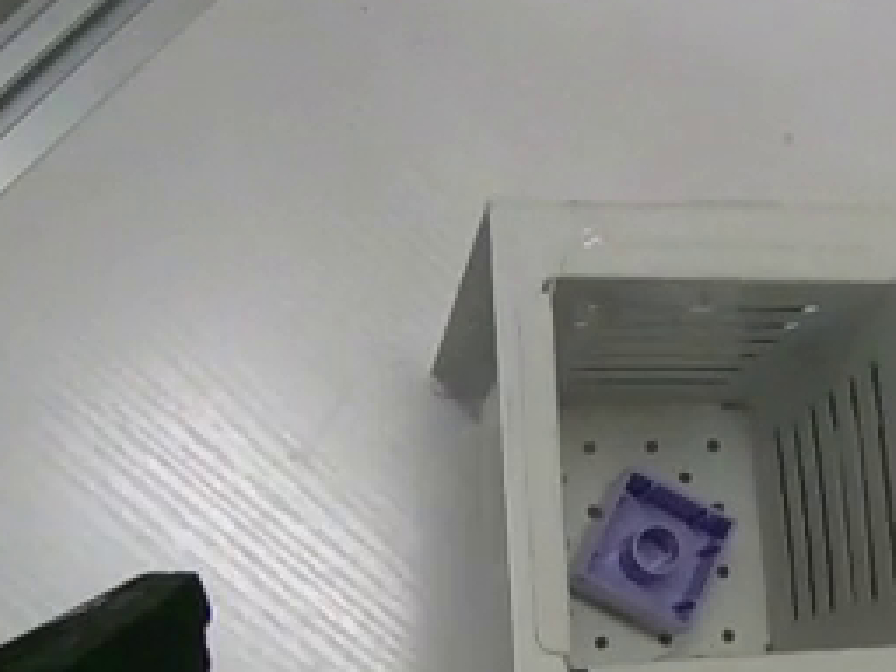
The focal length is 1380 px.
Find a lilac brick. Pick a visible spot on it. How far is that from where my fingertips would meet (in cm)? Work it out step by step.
Where the fingertips would meet: at (570, 618), depth ≈ 14.9 cm
Lilac brick: at (645, 558), depth ≈ 35.6 cm
Ahead = object depth - fingertip depth = 35.6 - 14.9 = 20.7 cm
Right of the fingertips ≈ 1.1 cm
Down from the fingertips ≈ 0.8 cm
Straight-line distance = sqrt(ahead^2 + right^2 + down^2) = sqrt(20.7^2 + 1.1^2 + 0.8^2) = 20.7 cm
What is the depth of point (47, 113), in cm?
39.4
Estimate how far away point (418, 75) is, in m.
0.403
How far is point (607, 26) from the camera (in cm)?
42.0
